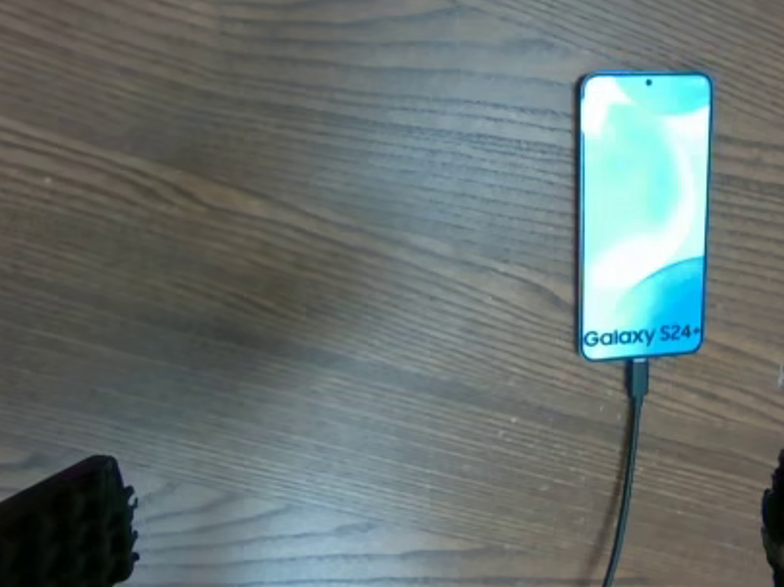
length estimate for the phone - 6.2 inches
